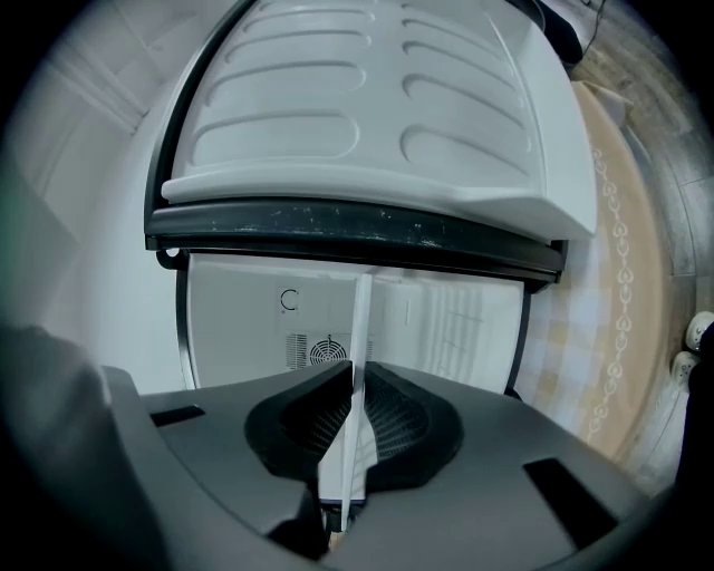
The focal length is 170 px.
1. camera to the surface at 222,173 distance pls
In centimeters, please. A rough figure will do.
Estimated at 8 centimeters.
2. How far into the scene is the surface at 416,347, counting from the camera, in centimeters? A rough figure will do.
About 40 centimeters from the camera.
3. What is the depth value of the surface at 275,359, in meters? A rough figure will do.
It's 0.35 meters away.
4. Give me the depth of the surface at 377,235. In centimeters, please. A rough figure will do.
The surface at 377,235 sits about 11 centimeters away.
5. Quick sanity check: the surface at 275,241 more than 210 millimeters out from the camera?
no
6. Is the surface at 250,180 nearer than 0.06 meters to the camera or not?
no
